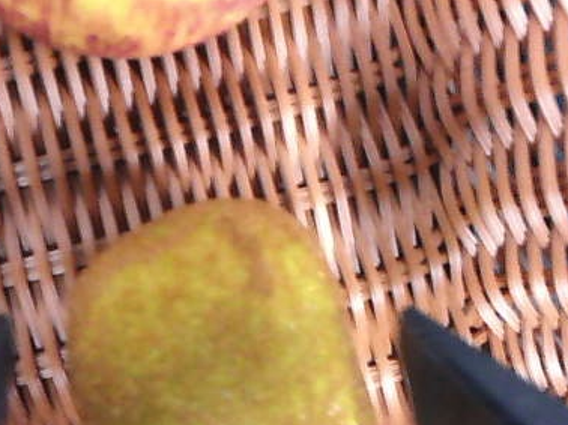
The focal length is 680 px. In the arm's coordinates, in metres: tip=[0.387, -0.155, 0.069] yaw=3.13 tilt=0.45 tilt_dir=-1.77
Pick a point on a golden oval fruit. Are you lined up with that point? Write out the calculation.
Golden oval fruit: pixel (221, 359)
Going straight down, the gripper lands at: (213, 330)
Error right in the picture ≈ 0.000 m
Error up in the picture ≈ -0.001 m
Picture right, in the arm's axes = (cos(yaw), sin(yaw)) = (cos(3.13), sin(3.13)) = (-1.000, 0.012)
Picture up, in the arm's axes = (-sin(yaw), cos(yaw)) = (-0.012, -1.000)
Move = error right · picture right + error up · picture up = 0.000 · (-1.000, 0.012) + (-0.001) · (-0.012, -1.000) = (0.000, 0.001) m
New position = tip + move = (0.387, -0.155) + (0.000, 0.001) = (0.387, -0.154) m
Distance to move = √(0.000² + 0.001²) = 0.001 m
Lined up (within 0.02 m)? 0.001 < 0.02, so yes
